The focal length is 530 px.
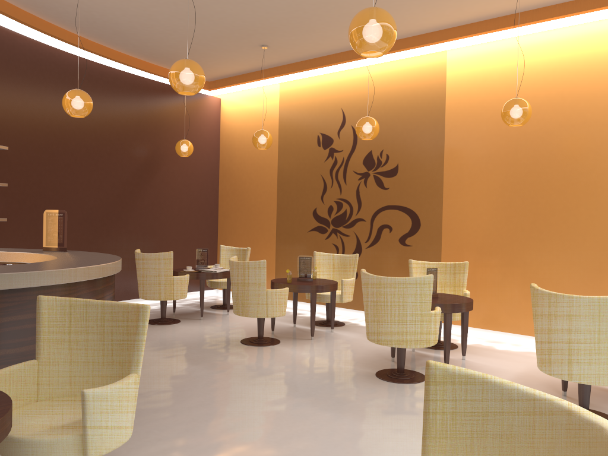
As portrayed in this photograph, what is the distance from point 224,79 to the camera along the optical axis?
9.47 meters

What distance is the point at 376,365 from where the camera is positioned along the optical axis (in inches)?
213

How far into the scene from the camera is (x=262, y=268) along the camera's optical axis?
5.92 meters

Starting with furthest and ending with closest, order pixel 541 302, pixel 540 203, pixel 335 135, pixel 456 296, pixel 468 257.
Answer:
pixel 335 135
pixel 468 257
pixel 540 203
pixel 456 296
pixel 541 302

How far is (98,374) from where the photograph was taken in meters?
2.93

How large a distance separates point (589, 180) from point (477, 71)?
2.04m

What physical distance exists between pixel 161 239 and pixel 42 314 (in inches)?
251

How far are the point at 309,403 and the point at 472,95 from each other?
4.79 meters

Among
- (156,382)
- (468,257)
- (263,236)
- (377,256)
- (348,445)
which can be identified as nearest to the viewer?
(348,445)

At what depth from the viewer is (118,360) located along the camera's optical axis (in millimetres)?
2882

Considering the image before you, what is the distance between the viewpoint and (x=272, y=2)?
614 centimetres

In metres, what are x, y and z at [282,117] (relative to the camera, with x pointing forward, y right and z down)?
(9.18, -0.38, -1.93)

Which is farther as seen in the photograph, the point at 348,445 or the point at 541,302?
the point at 541,302

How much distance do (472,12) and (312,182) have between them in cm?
361

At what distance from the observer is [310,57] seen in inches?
321

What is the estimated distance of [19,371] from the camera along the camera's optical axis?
8.99 ft

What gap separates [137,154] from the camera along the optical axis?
871 centimetres

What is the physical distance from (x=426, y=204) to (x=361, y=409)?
3993 millimetres

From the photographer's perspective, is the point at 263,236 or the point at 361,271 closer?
the point at 361,271

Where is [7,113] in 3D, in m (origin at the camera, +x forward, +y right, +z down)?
(6.67, -3.76, -1.45)

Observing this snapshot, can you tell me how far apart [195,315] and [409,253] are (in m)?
3.33

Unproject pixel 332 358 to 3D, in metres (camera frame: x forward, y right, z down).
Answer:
(5.65, 0.31, 1.40)

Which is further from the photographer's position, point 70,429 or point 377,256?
point 377,256
